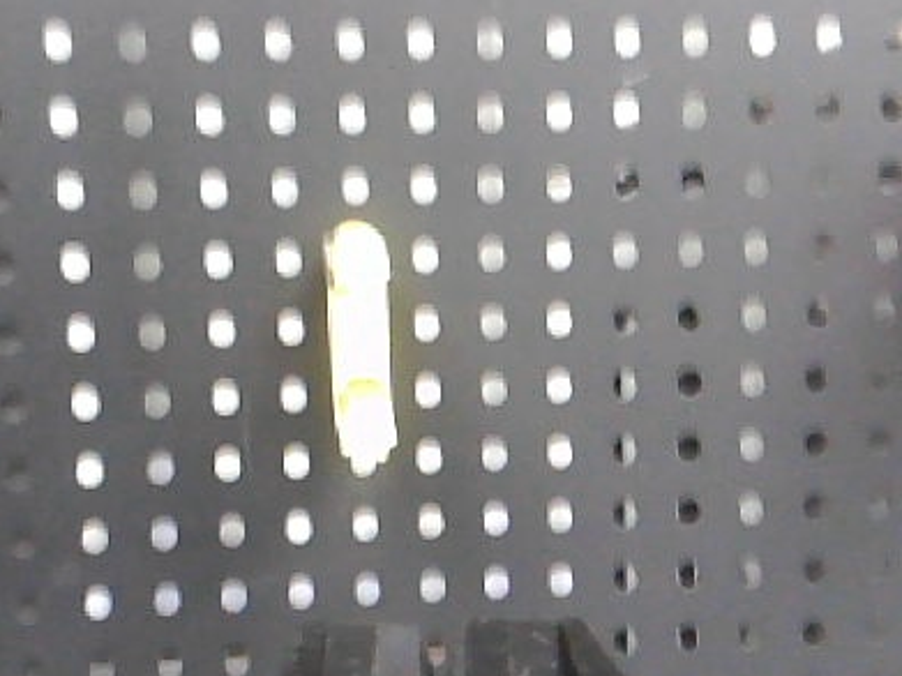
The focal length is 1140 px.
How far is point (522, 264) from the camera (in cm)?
27.1
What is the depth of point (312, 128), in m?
0.263
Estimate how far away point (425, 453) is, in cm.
27.6
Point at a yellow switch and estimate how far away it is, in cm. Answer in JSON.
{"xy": [356, 248], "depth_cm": 25.4}
